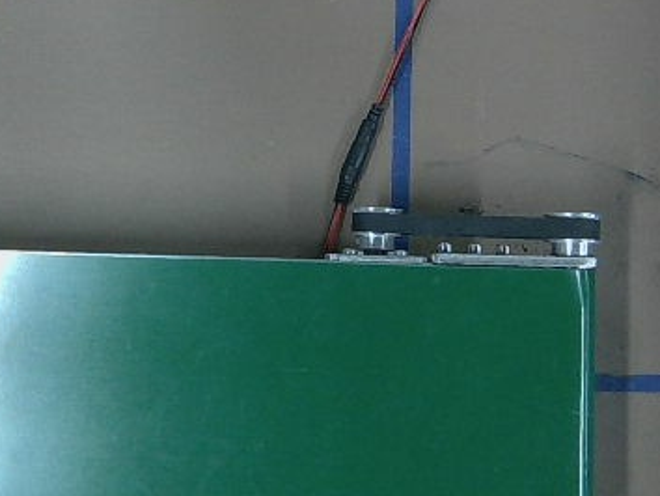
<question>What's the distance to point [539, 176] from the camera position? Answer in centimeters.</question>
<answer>47.8 cm.</answer>
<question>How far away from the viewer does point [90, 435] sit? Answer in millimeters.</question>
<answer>420 mm.</answer>
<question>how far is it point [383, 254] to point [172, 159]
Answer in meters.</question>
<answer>0.134 m.</answer>
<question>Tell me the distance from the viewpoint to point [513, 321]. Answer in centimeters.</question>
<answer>40.9 cm.</answer>
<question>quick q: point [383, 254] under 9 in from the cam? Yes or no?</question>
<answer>No.</answer>
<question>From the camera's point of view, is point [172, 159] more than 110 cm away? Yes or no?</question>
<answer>No.</answer>
